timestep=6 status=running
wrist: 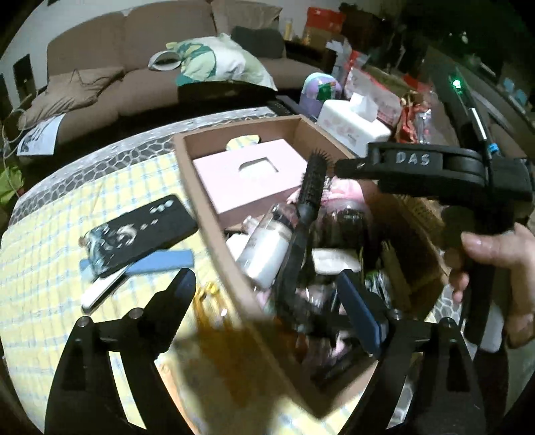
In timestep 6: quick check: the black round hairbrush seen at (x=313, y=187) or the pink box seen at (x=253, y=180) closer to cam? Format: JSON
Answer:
{"value": "black round hairbrush"}
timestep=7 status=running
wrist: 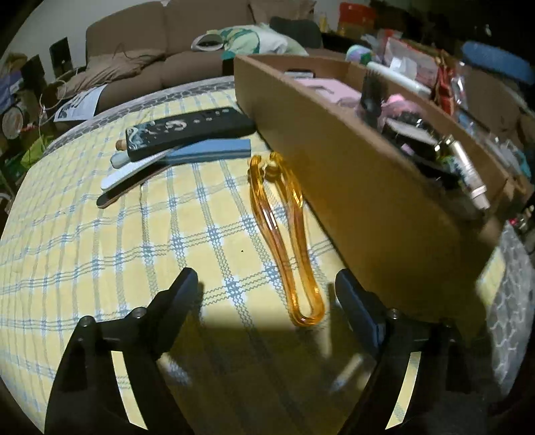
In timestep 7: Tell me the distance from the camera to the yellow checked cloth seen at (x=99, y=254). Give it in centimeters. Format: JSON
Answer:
{"value_cm": 13.3}
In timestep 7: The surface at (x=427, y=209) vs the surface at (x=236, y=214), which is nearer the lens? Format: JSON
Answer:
{"value": "surface at (x=427, y=209)"}
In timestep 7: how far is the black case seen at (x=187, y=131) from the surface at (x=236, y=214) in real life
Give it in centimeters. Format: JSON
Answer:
{"value_cm": 12.0}
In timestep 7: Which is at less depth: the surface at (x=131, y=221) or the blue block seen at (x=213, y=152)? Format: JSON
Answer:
{"value": "surface at (x=131, y=221)"}
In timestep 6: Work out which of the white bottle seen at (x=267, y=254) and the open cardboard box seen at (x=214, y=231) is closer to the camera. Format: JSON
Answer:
{"value": "open cardboard box"}
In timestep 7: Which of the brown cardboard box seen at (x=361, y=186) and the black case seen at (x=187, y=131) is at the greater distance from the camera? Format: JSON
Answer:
{"value": "black case"}
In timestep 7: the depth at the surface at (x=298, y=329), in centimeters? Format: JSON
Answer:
{"value_cm": 11.4}
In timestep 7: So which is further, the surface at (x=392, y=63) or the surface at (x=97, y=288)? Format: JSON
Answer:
{"value": "surface at (x=392, y=63)"}
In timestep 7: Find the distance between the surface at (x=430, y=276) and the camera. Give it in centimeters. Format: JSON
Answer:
{"value_cm": 6.8}
